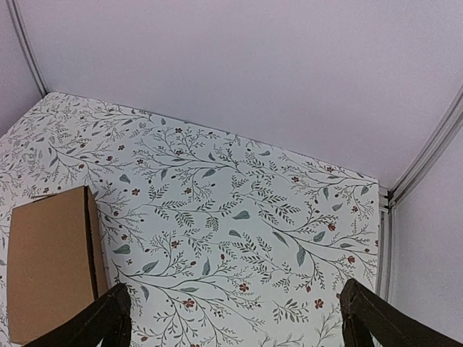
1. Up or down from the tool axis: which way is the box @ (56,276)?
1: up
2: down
2
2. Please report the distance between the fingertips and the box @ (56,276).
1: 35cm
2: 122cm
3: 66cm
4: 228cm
1
